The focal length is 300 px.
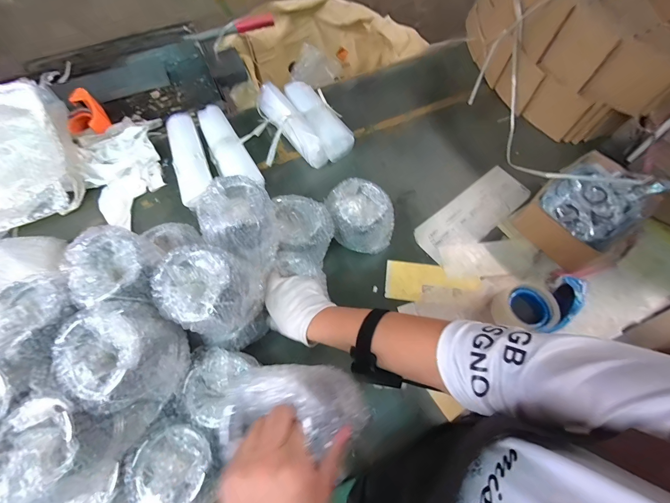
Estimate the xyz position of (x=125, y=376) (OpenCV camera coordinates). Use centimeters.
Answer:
(-23.6, 14.0, 34.2)

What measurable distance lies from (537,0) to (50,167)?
107.7cm

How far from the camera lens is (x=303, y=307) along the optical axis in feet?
1.40

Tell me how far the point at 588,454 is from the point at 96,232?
555 millimetres

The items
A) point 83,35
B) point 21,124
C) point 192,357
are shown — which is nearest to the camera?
point 192,357

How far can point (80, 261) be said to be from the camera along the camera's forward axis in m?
0.41

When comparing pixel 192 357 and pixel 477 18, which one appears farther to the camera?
pixel 477 18

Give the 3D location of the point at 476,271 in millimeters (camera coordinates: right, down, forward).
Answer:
(287, 41, 604)

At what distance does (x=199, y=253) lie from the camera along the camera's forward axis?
0.41 metres

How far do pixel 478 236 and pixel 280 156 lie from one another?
19.15 inches

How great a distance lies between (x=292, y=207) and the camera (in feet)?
1.85

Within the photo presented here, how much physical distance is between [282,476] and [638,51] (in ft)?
2.66

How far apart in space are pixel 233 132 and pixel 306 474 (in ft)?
2.25

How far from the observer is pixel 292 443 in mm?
251

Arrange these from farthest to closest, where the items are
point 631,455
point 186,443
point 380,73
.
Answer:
point 380,73, point 186,443, point 631,455

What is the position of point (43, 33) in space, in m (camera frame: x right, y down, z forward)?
(-1.784, -1.336, 1.846)

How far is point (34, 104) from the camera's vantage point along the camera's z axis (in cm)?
61.6

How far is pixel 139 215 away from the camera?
2.183 ft

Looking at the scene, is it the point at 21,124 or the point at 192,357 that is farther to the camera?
the point at 21,124

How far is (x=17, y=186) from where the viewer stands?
0.60 m

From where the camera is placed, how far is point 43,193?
61.6cm

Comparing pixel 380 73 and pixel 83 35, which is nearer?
pixel 380 73

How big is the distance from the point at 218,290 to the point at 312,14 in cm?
114.6
